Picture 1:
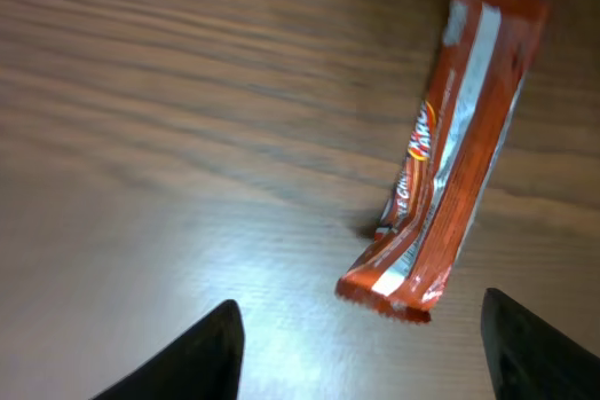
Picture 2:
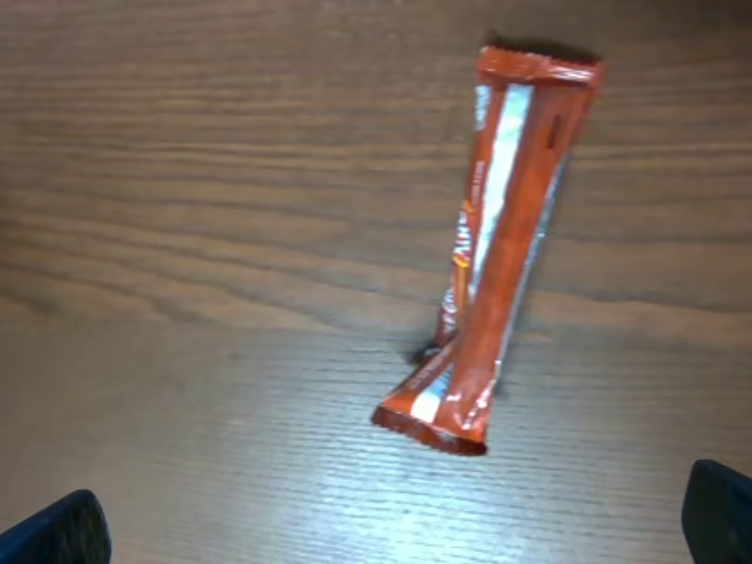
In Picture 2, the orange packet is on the right.
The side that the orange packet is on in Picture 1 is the right.
